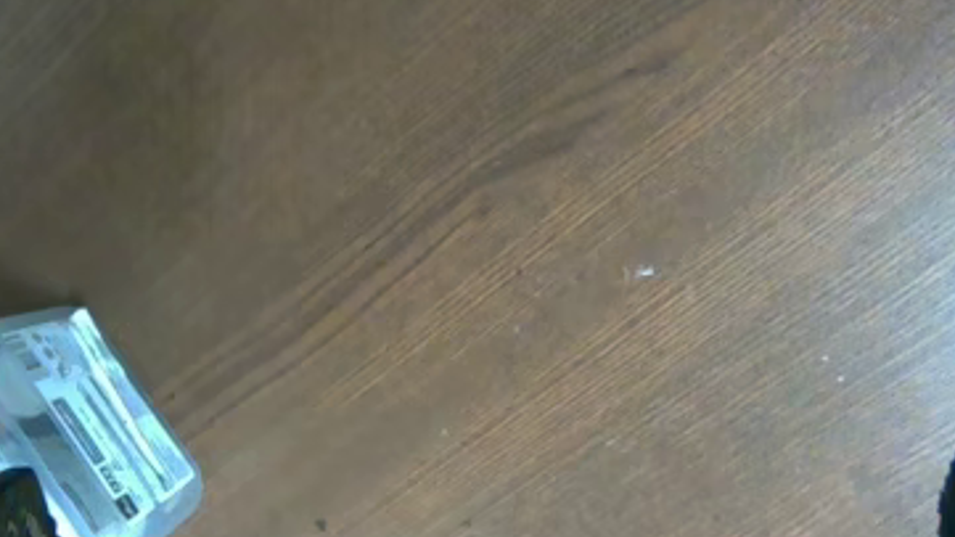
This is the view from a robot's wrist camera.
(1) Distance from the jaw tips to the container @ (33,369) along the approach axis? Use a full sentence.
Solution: In the pointing direction, the distance still to close between the jaws and the container @ (33,369) is 0.213 metres.
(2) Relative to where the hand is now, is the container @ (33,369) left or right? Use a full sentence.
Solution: Relative to the gripper, the container @ (33,369) is on the left.
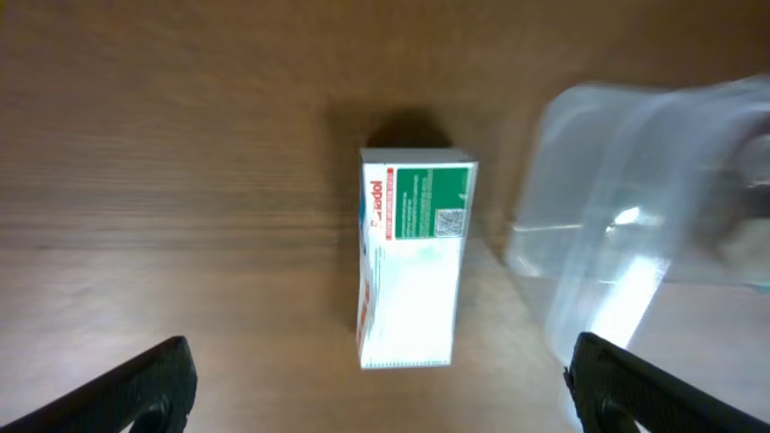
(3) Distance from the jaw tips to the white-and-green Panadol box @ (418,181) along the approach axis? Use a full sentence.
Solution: In the pointing direction, the distance still to close between the jaws and the white-and-green Panadol box @ (418,181) is 0.091 metres.
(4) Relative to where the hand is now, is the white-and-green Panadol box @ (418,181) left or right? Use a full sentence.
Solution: Relative to the gripper, the white-and-green Panadol box @ (418,181) is on the right.
